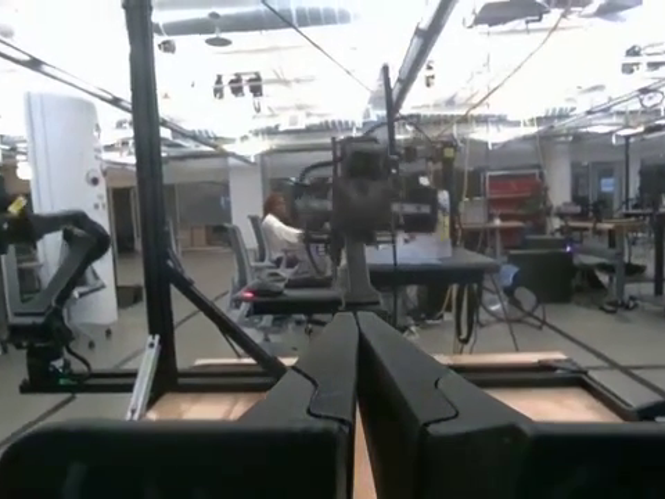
Of pixel x=468, y=99 and pixel x=552, y=370, the one farther from the camera is pixel x=468, y=99.
The camera sees pixel x=108, y=391 at a depth of 80 cm.
From the viewpoint of this photo, pixel x=435, y=110 is 463 cm away.
Taking depth into account, pixel x=552, y=370 and pixel x=108, y=391 are 80 cm apart.
The picture puts pixel x=642, y=144 at a depth of 454 cm.
The z-distance from the camera to pixel x=660, y=158 is 408 cm.
Pixel x=625, y=264 is at a depth of 450 cm.
